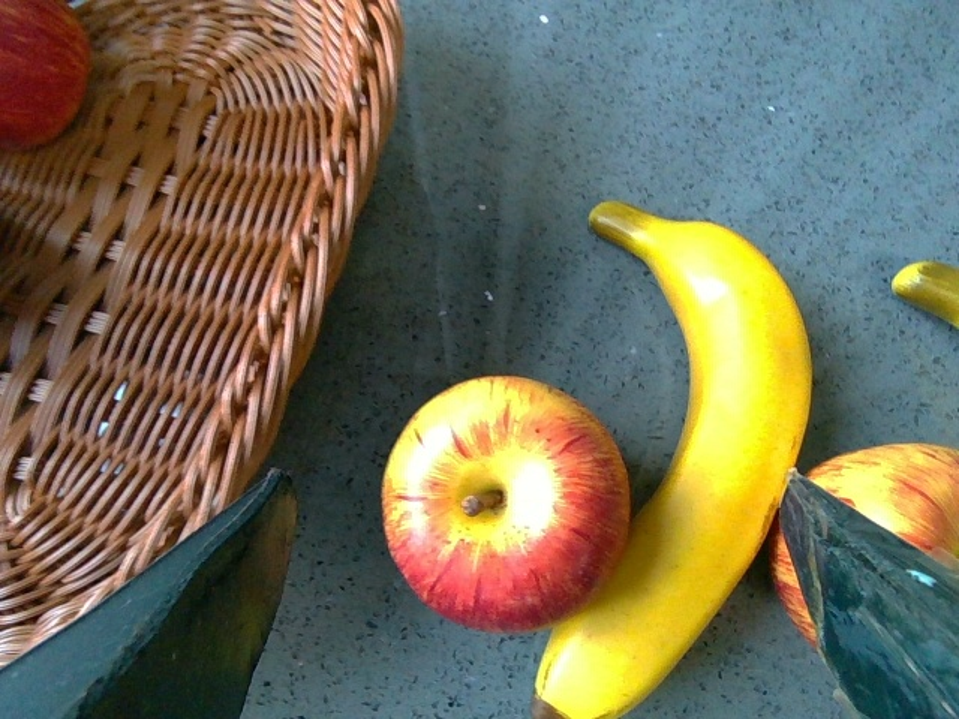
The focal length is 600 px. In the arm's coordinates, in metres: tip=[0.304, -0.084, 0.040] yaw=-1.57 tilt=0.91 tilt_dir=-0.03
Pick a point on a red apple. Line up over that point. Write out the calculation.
Red apple: at (507, 480)
Going straight down, the gripper lands at: (498, 531)
Offset right in the image ≈ 0.002 m
Offset up in the image ≈ 0.013 m
Image right, in the arm's axes = (cos(yaw), sin(yaw)) = (cos(-1.57), sin(-1.57)) = (0.001, -1.000)
Image up, in the arm's axes = (-sin(yaw), cos(yaw)) = (1.000, 0.001)
Move = offset right × image right + offset up × image up = 0.002 × (0.001, -1.000) + 0.013 × (1.000, 0.001) = (0.013, -0.002) m
Goal = tip + move = (0.304, -0.084) + (0.013, -0.002) = (0.317, -0.086) m
Length of the move = √(0.013² + (-0.002)²) = 0.013 m
Already lined up (within 0.02 m)? 0.013 < 0.02, so yes
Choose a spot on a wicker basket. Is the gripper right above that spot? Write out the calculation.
Wicker basket: at (174, 235)
Going straight down, the gripper lands at: (498, 531)
Offset right in the image ≈ -0.124 m
Offset up in the image ≈ 0.115 m
Image right, in the arm's axes = (cos(yaw), sin(yaw)) = (cos(-1.57), sin(-1.57)) = (0.001, -1.000)
Image up, in the arm's axes = (-sin(yaw), cos(yaw)) = (1.000, 0.001)
Move = offset right × image right + offset up × image up = -0.124 × (0.001, -1.000) + 0.115 × (1.000, 0.001) = (0.115, 0.124) m
Goal = tip + move = (0.304, -0.084) + (0.115, 0.124) = (0.419, 0.040) m
Length of the move = √(0.115² + 0.124²) = 0.169 m
Lined up (within 0.02 m)? 0.169 ≥ 0.02, so no
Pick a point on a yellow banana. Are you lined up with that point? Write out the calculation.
Yellow banana: at (926, 283)
Going straight down, the gripper lands at: (498, 531)
Offset right in the image ≈ 0.166 m
Offset up in the image ≈ 0.098 m
Image right, in the arm's axes = (cos(yaw), sin(yaw)) = (cos(-1.57), sin(-1.57)) = (0.001, -1.000)
Image up, in the arm's axes = (-sin(yaw), cos(yaw)) = (1.000, 0.001)
Move = offset right × image right + offset up × image up = 0.166 × (0.001, -1.000) + 0.098 × (1.000, 0.001) = (0.098, -0.166) m
Goal = tip + move = (0.304, -0.084) + (0.098, -0.166) = (0.402, -0.250) m
Length of the move = √(0.098² + (-0.166)²) = 0.193 m
Lined up (within 0.02 m)? 0.193 ≥ 0.02, so no
